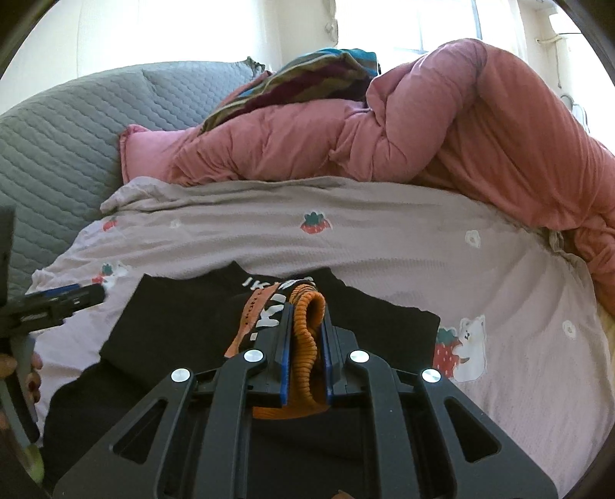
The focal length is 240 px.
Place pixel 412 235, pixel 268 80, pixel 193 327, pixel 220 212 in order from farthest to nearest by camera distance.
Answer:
1. pixel 268 80
2. pixel 220 212
3. pixel 412 235
4. pixel 193 327

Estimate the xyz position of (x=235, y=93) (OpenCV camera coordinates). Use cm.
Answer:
(-22.2, -50.4, 60.0)

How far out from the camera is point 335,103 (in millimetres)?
465

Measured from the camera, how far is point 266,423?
0.531 feet

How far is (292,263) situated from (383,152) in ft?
0.882

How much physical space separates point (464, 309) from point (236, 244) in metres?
0.354

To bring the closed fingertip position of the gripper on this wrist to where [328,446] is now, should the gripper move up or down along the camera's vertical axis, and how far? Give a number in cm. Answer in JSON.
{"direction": "down", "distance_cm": 12.3}

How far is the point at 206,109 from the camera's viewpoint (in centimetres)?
101.1

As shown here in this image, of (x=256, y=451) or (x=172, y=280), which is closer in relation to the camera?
(x=256, y=451)

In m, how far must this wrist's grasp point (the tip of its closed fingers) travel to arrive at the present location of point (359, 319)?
0.138

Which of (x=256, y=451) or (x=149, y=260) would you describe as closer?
(x=256, y=451)

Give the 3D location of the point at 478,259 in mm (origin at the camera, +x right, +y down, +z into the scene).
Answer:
(271, 12, 297)

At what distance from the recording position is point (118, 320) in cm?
24.6

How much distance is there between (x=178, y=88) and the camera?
2.688 feet

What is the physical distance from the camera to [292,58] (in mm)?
2015

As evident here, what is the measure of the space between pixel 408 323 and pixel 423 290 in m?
0.065

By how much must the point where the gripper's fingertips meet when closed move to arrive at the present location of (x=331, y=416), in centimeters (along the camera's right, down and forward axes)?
(2.2, 10.6, 3.8)

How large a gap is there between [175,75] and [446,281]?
4.421 ft

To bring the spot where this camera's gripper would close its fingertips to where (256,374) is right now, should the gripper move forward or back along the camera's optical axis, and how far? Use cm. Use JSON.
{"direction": "back", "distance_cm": 5.9}

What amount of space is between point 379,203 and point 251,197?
0.270m

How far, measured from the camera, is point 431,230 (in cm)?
36.4

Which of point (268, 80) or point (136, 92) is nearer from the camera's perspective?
point (268, 80)

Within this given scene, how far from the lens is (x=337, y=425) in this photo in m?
0.160

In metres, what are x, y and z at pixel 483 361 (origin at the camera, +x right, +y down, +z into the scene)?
(0.194, 0.120, 0.181)

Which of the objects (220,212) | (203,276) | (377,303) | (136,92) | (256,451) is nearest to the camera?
(256,451)

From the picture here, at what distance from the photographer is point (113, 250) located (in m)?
0.397

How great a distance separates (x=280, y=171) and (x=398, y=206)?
0.260 meters
